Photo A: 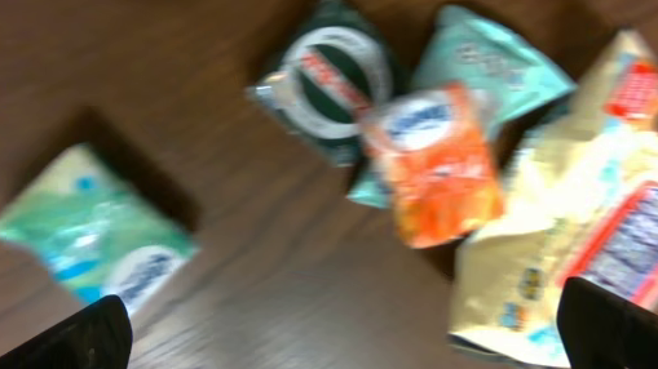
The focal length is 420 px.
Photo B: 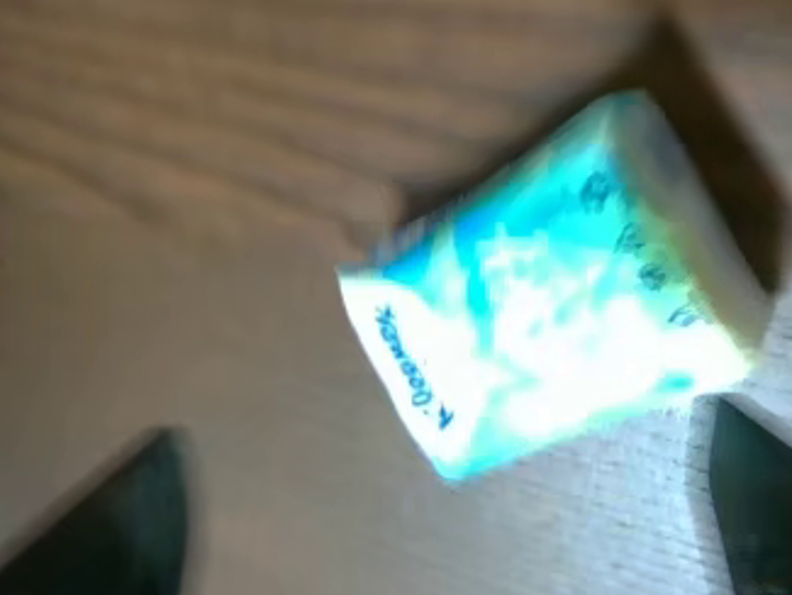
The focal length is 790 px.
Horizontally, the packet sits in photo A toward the left.
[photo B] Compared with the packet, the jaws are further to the left in the image.
